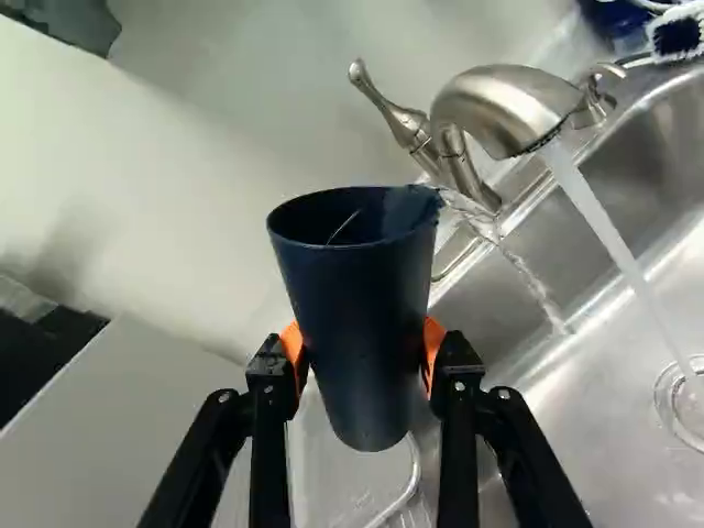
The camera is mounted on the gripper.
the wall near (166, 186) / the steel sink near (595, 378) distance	26.3 inches.
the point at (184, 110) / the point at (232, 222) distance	6.5 inches.
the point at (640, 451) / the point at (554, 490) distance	12.8 inches.
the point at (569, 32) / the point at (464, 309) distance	17.9 inches.
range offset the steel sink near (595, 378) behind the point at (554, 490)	10.1 inches.
